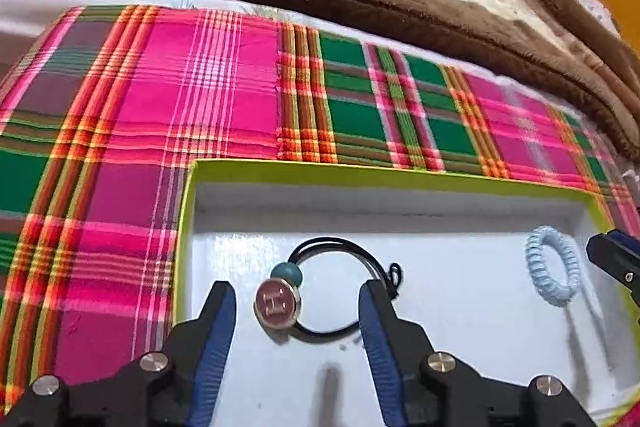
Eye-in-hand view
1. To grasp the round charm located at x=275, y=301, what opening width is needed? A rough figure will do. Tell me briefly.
19 mm, roughly.
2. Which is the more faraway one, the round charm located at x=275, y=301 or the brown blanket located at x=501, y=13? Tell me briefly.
the brown blanket
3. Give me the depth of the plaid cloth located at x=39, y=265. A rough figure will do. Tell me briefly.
Estimated at 132 mm.
